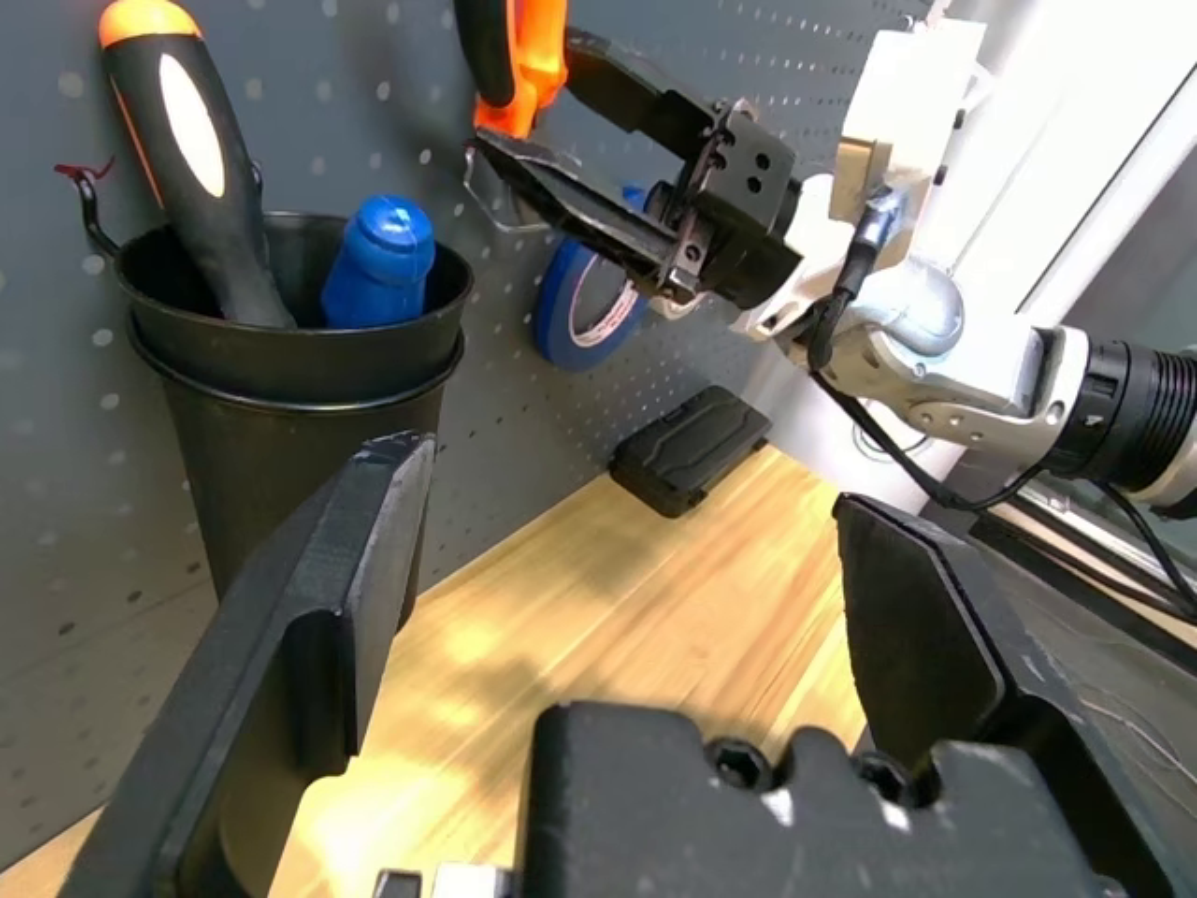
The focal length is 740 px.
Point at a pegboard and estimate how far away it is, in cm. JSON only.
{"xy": [350, 92], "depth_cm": 25.1}
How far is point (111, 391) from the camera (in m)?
0.231
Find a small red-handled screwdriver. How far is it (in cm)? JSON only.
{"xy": [173, 98], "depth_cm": 18.5}
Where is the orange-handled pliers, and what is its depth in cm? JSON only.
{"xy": [513, 38], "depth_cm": 25.5}
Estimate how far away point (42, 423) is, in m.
0.219
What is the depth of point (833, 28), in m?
0.576
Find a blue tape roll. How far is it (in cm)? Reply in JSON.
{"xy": [575, 347], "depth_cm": 44.6}
